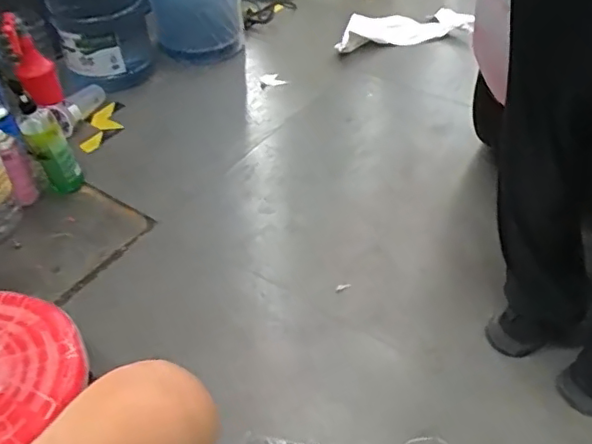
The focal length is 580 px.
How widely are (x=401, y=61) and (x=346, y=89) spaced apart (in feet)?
0.741

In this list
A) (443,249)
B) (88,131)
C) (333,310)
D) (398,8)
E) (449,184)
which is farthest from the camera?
(398,8)

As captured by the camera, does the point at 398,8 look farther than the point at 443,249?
Yes

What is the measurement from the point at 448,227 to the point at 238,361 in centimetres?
54.5

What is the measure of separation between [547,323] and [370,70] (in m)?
0.938

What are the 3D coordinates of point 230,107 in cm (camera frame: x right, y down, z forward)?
(-17.5, -30.6, 155.9)

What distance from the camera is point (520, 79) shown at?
80.6 cm

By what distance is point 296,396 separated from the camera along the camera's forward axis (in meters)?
0.994

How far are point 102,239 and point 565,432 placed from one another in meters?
0.954

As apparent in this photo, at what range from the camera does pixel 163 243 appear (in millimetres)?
1246

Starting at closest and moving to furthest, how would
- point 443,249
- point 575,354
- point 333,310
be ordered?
point 575,354
point 333,310
point 443,249

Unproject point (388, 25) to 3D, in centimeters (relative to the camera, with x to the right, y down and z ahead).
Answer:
(27.7, -58.8, 174.5)

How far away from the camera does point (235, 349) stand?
107.1 centimetres

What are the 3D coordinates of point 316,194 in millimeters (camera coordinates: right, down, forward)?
(47, -62, 1324)

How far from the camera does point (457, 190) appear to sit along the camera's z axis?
1353 millimetres

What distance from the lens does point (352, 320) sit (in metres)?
1.096

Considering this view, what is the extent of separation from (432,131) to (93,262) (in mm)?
876

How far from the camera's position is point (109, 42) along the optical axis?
1.535 m

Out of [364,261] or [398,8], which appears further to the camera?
[398,8]

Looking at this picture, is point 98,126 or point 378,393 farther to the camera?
point 98,126

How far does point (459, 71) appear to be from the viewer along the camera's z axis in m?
1.615

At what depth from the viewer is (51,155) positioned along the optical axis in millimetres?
1272

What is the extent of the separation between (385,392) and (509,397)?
0.198m
